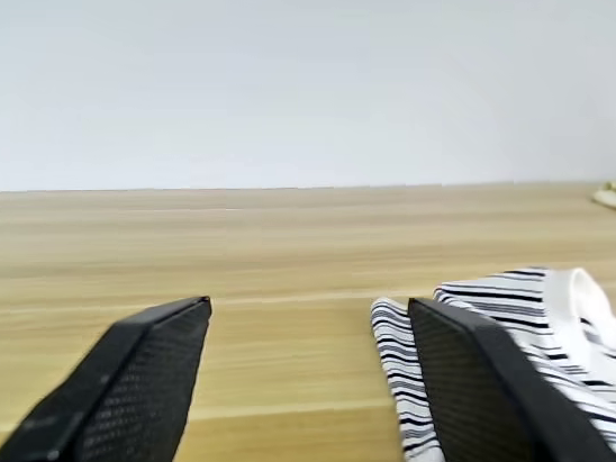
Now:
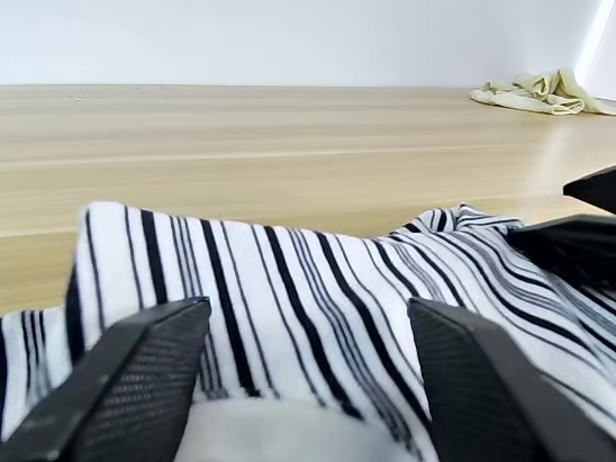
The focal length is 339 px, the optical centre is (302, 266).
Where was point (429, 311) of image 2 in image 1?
on the gripper
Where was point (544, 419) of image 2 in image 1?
on the gripper
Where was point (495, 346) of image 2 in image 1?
on the gripper
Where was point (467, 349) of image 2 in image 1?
on the gripper
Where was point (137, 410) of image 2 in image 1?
on the gripper
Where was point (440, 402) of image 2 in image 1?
on the gripper
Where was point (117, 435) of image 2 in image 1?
on the gripper
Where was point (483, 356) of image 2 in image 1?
on the gripper
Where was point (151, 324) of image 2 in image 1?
on the gripper
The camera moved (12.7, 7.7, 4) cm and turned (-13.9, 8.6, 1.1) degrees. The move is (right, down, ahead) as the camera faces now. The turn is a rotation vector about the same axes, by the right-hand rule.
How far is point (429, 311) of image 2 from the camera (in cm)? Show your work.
In image 1: it moves with the camera, so can't triangulate
Estimated depth ≈ 8.3 cm
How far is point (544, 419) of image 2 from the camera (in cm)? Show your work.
In image 1: it moves with the camera, so can't triangulate
Estimated depth ≈ 5.2 cm
